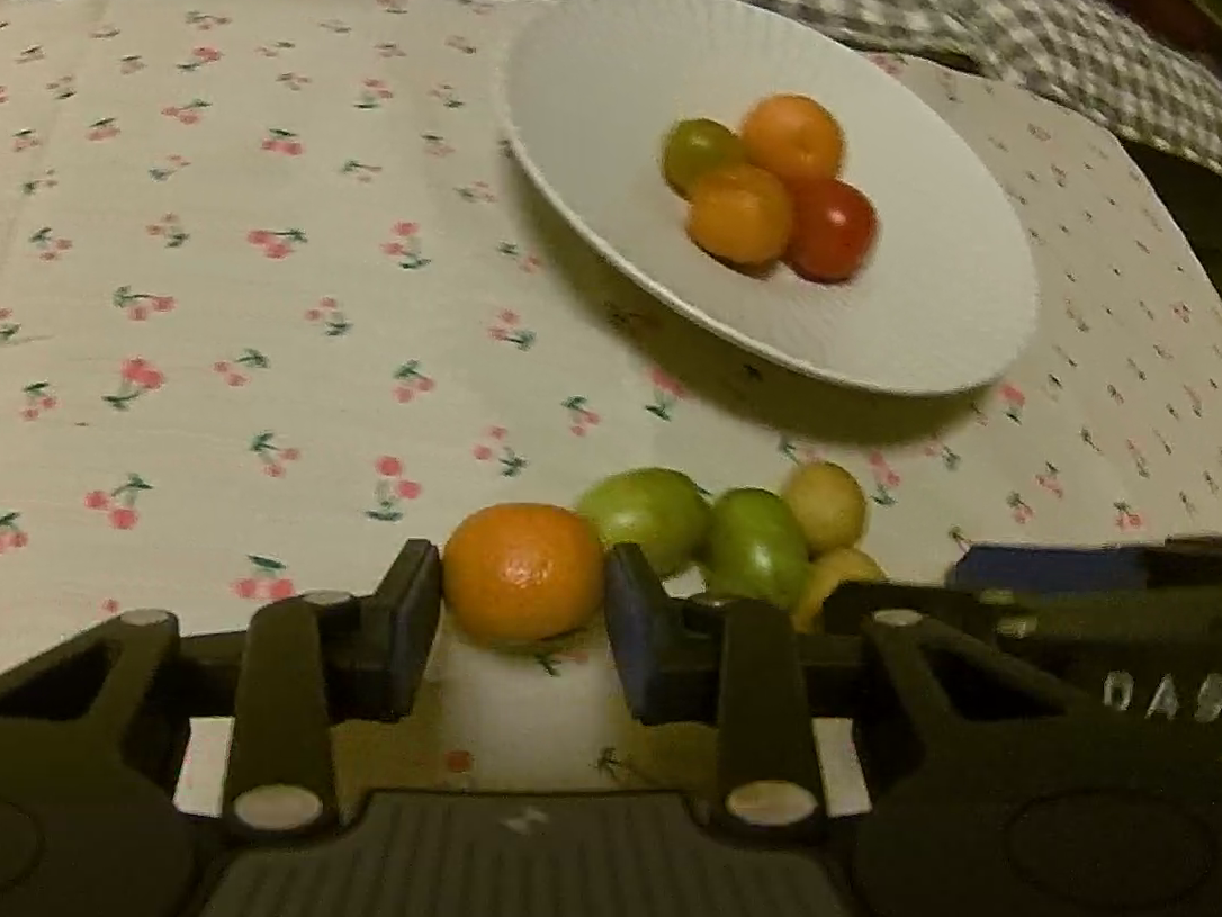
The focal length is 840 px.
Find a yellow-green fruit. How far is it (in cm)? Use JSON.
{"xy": [825, 499], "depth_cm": 21.6}
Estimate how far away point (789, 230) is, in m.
0.273
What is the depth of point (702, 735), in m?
0.188
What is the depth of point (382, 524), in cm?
20.5
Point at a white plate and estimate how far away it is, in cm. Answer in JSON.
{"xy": [605, 66], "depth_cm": 30.9}
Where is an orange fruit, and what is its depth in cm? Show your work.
Location: (524, 564)
Opposite edges: (522, 503), (522, 644)
Size in the image = 644 − 503 = 141 px
Physical size ≈ 2.6 cm
Depth = focal length × physical size / size in the image = 840 × 2.6 / 141 = 15.5 cm
